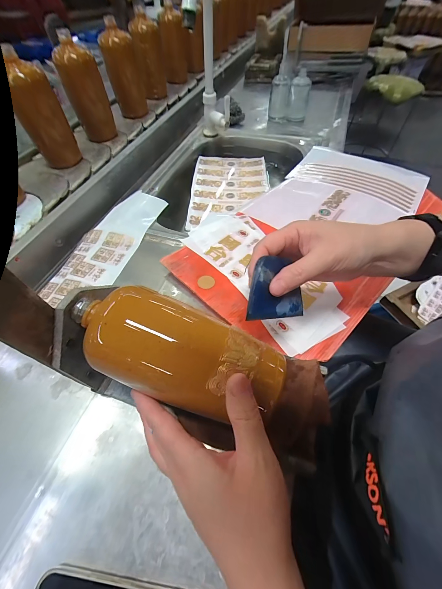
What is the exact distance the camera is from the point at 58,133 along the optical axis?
1.696 feet

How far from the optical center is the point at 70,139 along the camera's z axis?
0.54 m

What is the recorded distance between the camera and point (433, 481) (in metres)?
0.14

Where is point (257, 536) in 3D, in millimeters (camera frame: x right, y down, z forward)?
(21, 139, 141)

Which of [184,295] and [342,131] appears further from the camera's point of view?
[342,131]

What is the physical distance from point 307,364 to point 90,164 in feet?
2.00

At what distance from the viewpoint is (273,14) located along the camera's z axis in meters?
1.62

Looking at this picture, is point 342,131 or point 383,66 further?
point 383,66

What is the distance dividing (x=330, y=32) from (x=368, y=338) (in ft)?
4.63

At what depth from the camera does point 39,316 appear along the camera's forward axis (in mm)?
203

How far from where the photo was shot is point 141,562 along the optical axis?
212mm

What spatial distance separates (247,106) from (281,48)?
55.2cm

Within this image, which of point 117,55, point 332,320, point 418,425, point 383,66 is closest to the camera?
point 418,425

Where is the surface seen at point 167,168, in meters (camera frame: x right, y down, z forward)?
(-0.130, -0.303, 0.590)

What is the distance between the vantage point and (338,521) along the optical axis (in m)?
0.26

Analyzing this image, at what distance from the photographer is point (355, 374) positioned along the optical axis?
1.149 feet

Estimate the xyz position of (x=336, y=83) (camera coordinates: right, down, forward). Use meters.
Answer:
(0.411, -0.751, 0.873)

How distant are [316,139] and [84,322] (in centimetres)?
72.7

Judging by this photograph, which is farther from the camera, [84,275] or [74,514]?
[84,275]

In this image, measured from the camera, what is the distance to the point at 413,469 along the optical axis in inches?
5.76

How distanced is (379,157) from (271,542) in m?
2.31

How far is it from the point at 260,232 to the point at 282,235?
0.20 metres

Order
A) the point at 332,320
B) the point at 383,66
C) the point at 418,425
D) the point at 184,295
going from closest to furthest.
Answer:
the point at 418,425 < the point at 332,320 < the point at 184,295 < the point at 383,66
